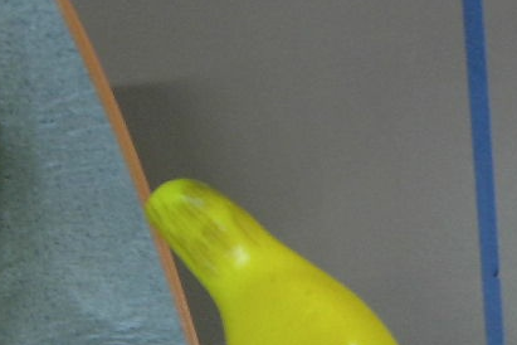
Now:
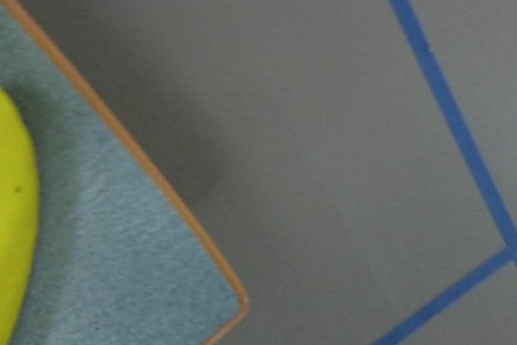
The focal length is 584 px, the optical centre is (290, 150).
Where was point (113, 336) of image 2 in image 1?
out of view
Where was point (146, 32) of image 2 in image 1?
[236, 161]
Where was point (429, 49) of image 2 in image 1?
[499, 278]
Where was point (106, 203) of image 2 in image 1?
[127, 344]
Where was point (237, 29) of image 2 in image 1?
[323, 191]
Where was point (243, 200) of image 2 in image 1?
out of view
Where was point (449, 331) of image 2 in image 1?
out of view
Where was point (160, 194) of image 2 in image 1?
out of view
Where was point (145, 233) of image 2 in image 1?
out of view
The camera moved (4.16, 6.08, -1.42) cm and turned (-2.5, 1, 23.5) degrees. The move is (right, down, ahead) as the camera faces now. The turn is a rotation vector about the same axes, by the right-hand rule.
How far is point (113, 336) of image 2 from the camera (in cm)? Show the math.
Match in image 1: out of view, so can't triangulate
Depth ≈ 24.4 cm
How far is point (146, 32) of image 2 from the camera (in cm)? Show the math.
Match in image 1: (236, 161)
Lens distortion: small
Corrected for the turn = (236, 161) rotated by (2.5, -1, -23.5) degrees = (230, 159)
Disparity in y = 159 − 32 = 127 px
Pixels from centre = 159 − 150 = 9 px
Depth = (focal length × move down − pixels from centre × move ahead) ÷ disparity = (584 × 6.08 − 9 × (-1.42)) ÷ 127 = (3550.72 − (-12.78)) ÷ 127 = 3563.5 ÷ 127 = 28.1 cm
